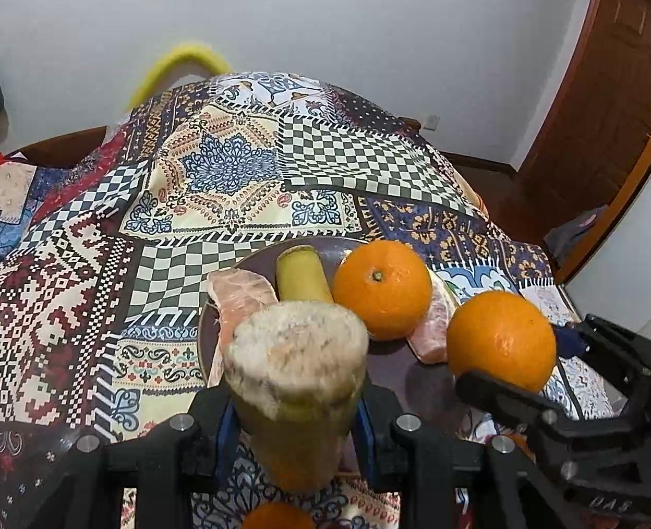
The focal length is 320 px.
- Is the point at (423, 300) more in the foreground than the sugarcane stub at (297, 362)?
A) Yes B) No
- B
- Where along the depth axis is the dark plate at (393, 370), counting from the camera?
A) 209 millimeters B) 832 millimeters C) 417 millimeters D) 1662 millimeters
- A
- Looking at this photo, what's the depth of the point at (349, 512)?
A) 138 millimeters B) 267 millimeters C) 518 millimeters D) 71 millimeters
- A
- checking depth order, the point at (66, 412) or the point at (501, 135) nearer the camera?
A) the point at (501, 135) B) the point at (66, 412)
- B
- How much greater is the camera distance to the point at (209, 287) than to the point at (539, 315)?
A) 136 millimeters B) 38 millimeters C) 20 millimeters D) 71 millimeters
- D
